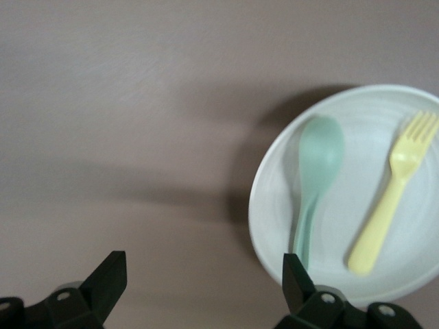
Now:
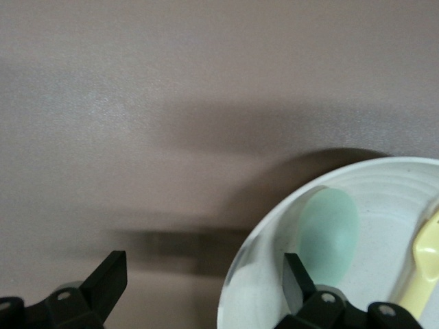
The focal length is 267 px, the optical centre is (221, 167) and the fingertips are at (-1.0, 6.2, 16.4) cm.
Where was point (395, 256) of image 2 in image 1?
[375, 168]
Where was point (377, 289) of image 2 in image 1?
[362, 195]
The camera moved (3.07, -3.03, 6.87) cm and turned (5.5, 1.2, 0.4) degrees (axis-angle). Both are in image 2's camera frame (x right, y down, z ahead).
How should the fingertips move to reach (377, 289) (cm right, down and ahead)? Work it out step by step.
Match in image 1: (362, 195)
Lens distortion: small
With the camera's turn undone = (362, 195) rotated by (-5.5, -1.2, -0.4) degrees = (357, 220)
Parallax in y = 220 - 289 = -69 px
Pixels from centre = 220 - 167 = 53 px
Depth = (focal length * move down - pixels from centre * move ahead) / parallax = (267 * (-3.03) - 53 * 6.87) / (-69) = (-809.01 - 364.11) / (-69) = -1173.12 / (-69) = 17.0 cm
Right of the camera ~ 10.1 cm
Down from the camera ~ 7.9 cm
Offset = (right, down, depth) - fingertips = (10.1, 7.9, 17.0) - (-1.0, 6.2, 16.4) = (11.1, 1.7, 0.6) cm
Would closing now pinch that exact spot? no
